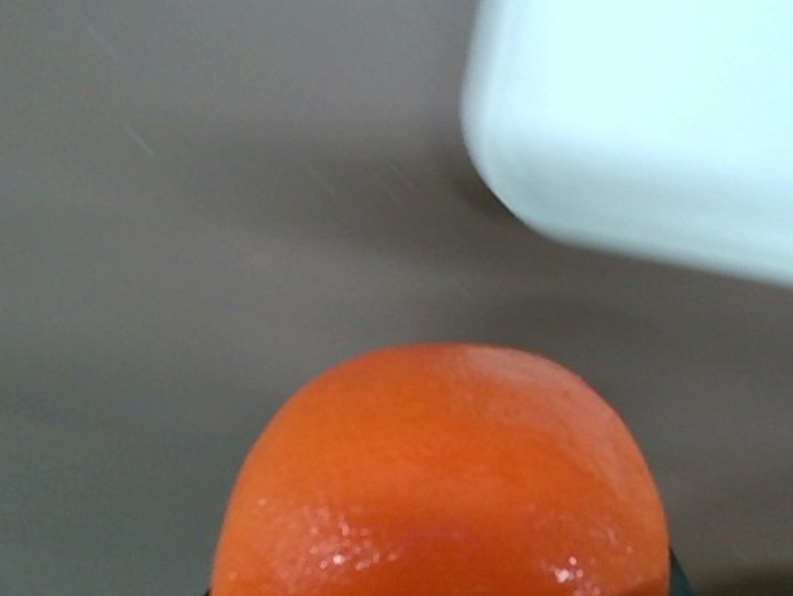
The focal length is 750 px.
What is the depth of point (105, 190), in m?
0.231
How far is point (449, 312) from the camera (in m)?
0.248
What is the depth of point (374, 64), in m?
0.222
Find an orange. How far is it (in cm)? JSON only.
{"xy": [443, 550], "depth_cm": 10.6}
